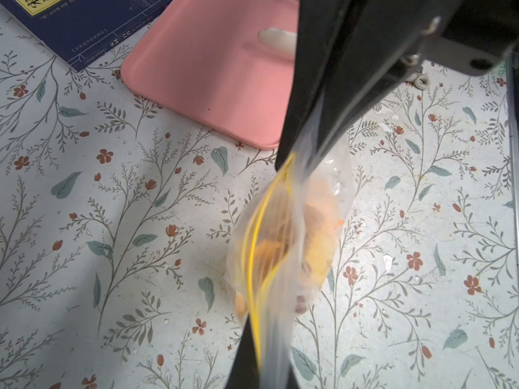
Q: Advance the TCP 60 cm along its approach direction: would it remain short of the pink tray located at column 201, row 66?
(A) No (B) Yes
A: A
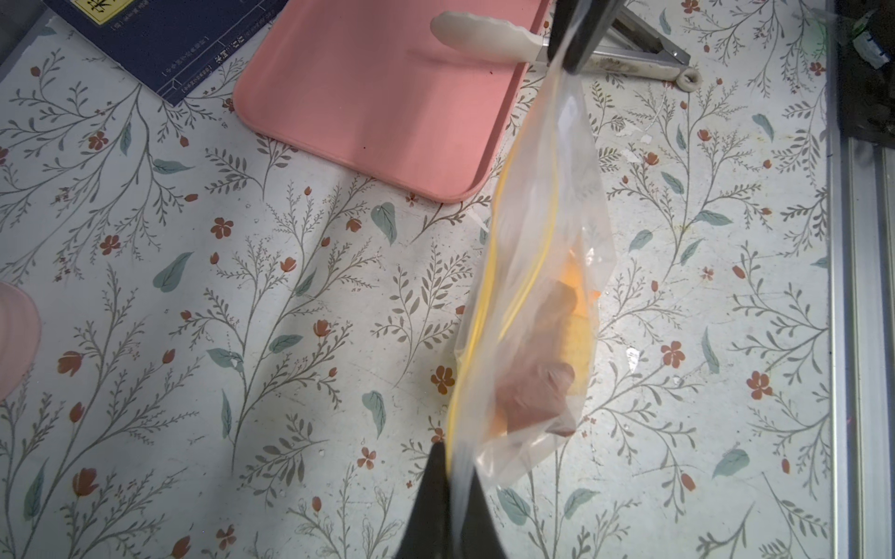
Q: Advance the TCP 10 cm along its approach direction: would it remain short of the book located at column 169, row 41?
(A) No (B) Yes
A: B
